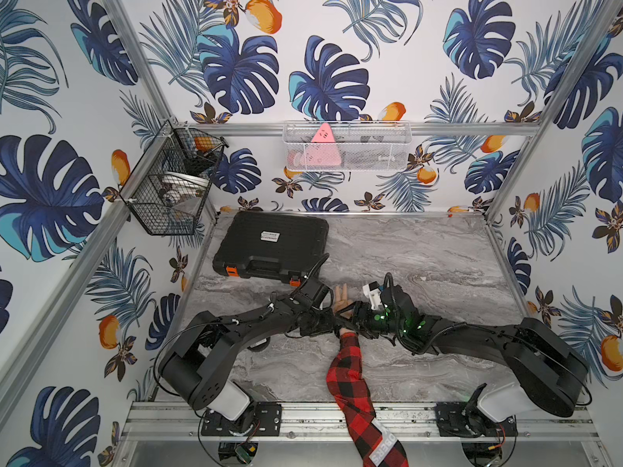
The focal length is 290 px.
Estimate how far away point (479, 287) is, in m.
1.02
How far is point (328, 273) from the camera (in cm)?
104.9
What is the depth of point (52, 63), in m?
0.57
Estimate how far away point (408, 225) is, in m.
1.21
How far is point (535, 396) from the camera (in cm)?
46.3
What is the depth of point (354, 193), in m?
1.21
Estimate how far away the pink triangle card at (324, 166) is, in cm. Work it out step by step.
Edge pixels: (308, 166), (339, 166)
Physical size ≈ 10.0 cm
Apparent size = 339 − 308 = 31 px
Depth = focal length × physical size ÷ apparent size = 290 × 10.0 ÷ 31 = 93.5 cm
